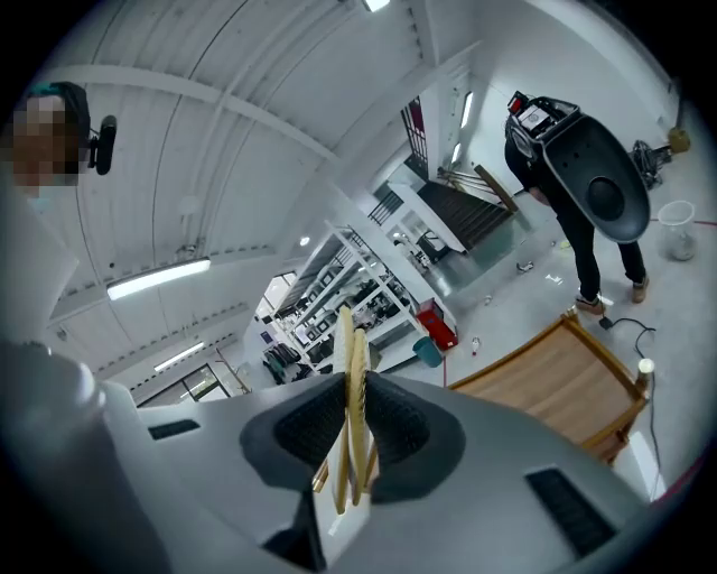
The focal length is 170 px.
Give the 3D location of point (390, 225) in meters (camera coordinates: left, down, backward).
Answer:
(-1.441, -2.907, -7.079)

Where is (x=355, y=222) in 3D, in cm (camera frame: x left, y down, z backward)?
(2.5, -94.0, -219.0)

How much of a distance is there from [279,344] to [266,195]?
15.951 ft

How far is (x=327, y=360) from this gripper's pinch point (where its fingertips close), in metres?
2.791

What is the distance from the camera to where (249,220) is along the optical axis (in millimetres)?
2023

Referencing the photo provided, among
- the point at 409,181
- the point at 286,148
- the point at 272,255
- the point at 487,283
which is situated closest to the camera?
the point at 286,148

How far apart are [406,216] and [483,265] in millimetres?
5578

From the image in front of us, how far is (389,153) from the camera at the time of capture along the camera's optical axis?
5.809 meters

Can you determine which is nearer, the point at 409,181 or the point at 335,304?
the point at 335,304

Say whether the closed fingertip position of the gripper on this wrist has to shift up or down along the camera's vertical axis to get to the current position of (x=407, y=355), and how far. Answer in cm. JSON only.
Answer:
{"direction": "down", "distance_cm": 71.4}

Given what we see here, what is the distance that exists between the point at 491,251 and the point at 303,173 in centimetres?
300.0

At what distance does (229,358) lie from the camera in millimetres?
4137

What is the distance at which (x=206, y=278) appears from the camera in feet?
7.094

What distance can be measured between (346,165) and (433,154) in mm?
3583

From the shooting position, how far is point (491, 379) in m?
0.341

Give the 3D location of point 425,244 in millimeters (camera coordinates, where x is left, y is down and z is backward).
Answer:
(-2360, -1650, -5577)

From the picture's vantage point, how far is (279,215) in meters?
2.413

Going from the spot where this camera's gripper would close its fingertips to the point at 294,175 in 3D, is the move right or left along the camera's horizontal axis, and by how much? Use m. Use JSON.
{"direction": "left", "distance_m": 0.841}

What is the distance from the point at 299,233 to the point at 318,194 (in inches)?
29.59

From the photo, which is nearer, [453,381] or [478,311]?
[453,381]

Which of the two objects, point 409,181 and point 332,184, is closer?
point 332,184

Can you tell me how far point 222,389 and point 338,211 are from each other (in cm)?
560.2

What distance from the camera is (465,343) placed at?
151.5 centimetres

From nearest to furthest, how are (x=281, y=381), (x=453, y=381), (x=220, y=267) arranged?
(x=453, y=381) → (x=220, y=267) → (x=281, y=381)

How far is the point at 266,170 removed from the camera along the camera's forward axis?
1.579 meters

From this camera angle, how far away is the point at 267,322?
5.897 metres

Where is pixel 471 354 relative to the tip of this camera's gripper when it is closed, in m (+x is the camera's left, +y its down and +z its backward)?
(-1.036, 0.515, -1.214)
